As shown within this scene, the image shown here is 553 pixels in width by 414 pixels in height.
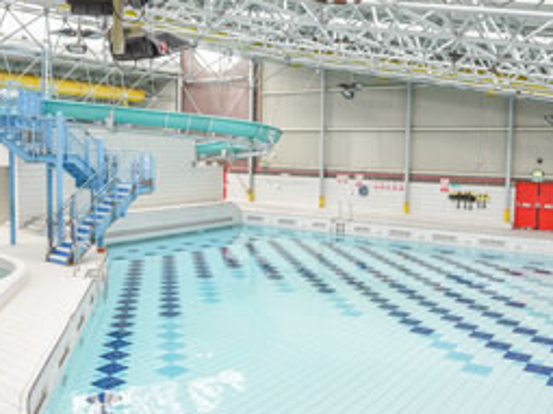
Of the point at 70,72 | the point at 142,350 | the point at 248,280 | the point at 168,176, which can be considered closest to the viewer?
the point at 142,350

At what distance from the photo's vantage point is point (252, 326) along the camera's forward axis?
8.28m

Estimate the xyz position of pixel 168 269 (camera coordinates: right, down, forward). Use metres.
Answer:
(-2.37, 1.33, 11.75)

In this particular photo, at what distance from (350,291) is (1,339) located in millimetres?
6410

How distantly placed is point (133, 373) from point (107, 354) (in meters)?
0.76

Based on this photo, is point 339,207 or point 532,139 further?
point 339,207

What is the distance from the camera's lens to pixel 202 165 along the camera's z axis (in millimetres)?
19218

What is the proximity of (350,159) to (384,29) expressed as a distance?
10.9 m

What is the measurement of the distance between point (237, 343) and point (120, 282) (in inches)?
154

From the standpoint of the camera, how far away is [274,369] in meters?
6.68

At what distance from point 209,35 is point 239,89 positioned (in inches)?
338

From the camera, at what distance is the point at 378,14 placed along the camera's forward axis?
11.3 meters

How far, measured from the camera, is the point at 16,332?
20.4 ft

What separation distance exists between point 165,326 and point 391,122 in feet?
42.7

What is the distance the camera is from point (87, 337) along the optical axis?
758 cm

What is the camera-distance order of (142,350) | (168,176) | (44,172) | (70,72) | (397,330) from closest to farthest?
(142,350), (397,330), (44,172), (168,176), (70,72)

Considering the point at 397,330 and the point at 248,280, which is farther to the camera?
the point at 248,280

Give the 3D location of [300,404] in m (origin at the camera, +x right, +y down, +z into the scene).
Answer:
(0.23, 2.04, 5.80)

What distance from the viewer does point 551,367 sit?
283 inches

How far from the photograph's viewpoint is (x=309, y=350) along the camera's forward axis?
739 cm

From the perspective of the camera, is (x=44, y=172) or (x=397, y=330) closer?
(x=397, y=330)

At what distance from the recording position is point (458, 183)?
58.8 feet

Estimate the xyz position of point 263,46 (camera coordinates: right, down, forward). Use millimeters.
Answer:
(-399, -4478, 14932)
